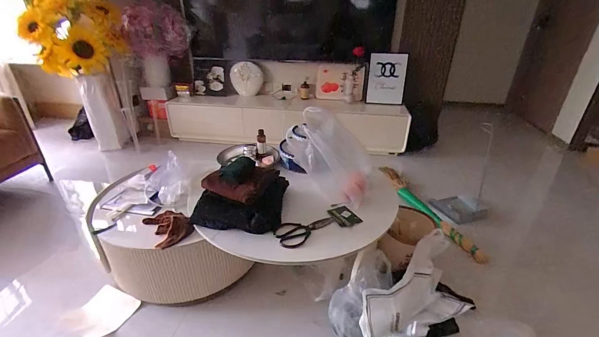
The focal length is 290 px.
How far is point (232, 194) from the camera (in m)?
0.864
